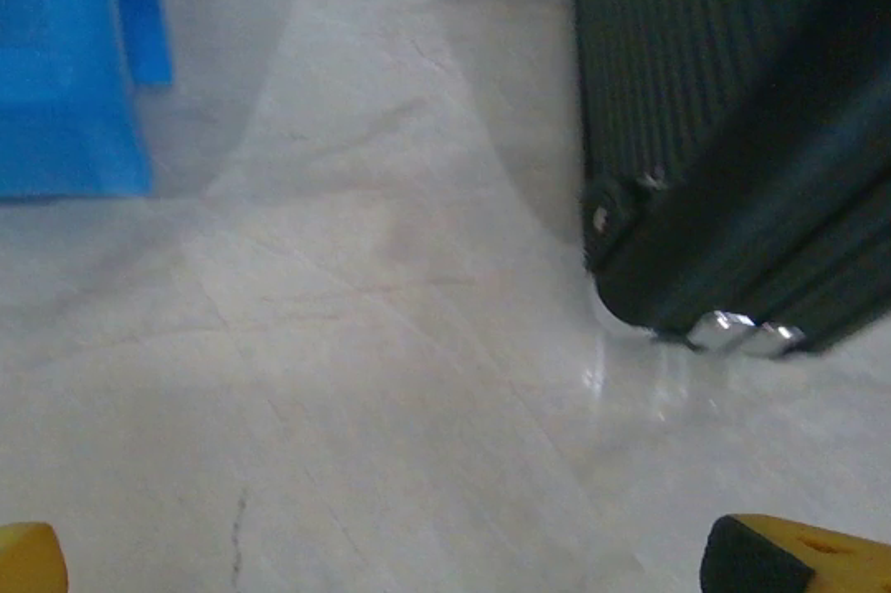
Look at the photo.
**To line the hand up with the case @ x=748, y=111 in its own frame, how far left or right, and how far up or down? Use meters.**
Right: 0.063 m, up: 0.054 m

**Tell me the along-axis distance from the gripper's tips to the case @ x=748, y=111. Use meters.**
Roughly 0.049 m

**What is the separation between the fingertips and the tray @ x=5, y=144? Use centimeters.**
Roughly 11.6 cm

